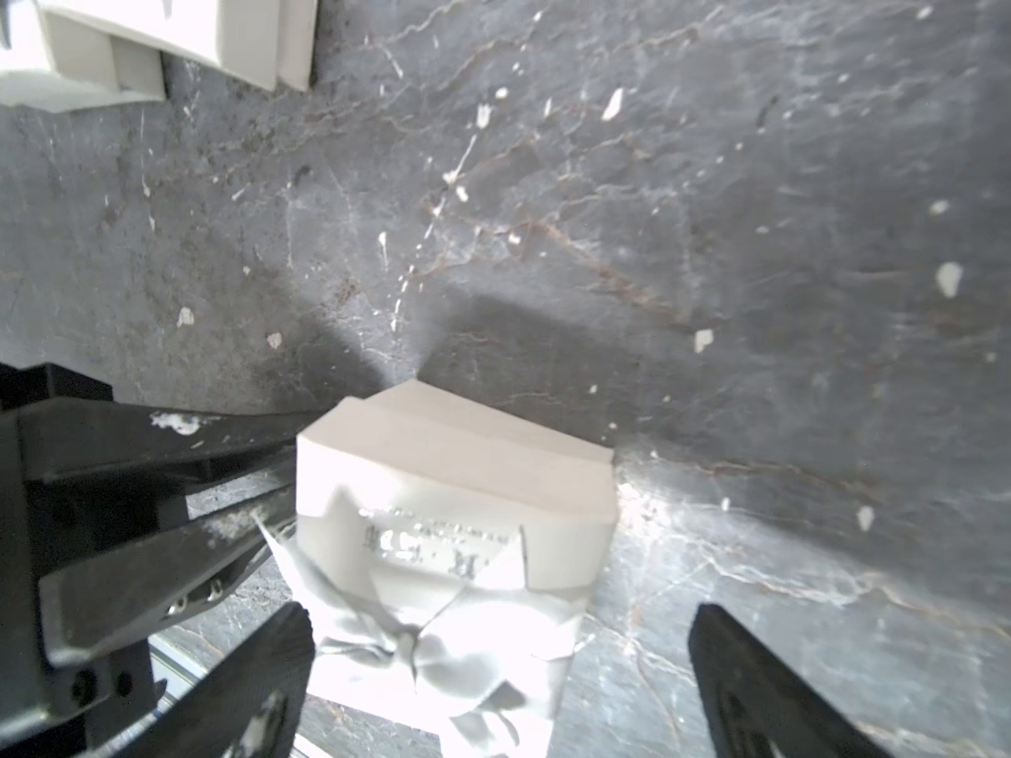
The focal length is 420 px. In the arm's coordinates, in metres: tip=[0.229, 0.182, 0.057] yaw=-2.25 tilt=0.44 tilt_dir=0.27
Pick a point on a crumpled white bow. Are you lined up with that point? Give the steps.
Crumpled white bow: at (442, 643)
Spot straight below the gripper: (534, 616)
Offset right in the image ≈ -0.021 m
Offset up in the image ≈ -0.009 m
Image right, in the arm's axes = (cos(yaw), sin(yaw)) = (cos(-2.25), sin(-2.25)) = (-0.628, -0.778)
Image up, in the arm's axes = (-sin(yaw), cos(yaw)) = (0.778, -0.628)
Move = offset right · image right + offset up · image up = -0.021 · (-0.628, -0.778) + (-0.009) · (0.778, -0.628) = (0.006, 0.022) m
Goal = tip + move = (0.229, 0.182) + (0.006, 0.022) = (0.235, 0.204) m
Distance to move = √(0.006² + 0.022²) = 0.023 m
Lined up (within 0.02 m)? 0.023 ≥ 0.02, so no
